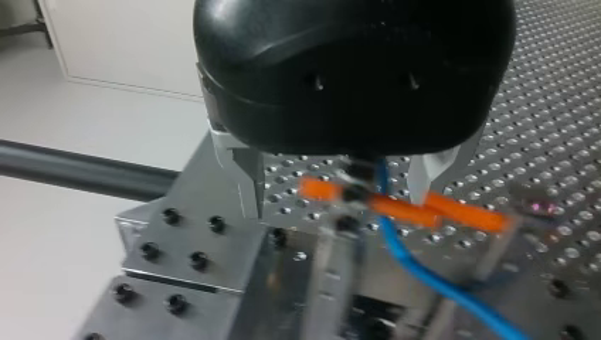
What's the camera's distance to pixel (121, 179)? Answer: 350 mm
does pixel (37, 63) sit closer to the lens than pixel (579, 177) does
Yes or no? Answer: No
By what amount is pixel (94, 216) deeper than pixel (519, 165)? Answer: 890 mm
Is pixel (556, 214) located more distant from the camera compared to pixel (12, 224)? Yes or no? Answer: No
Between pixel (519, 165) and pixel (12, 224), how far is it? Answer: 1309 mm
